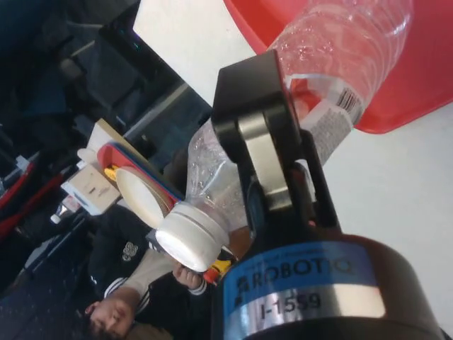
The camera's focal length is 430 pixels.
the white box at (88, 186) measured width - 144 millimeters.
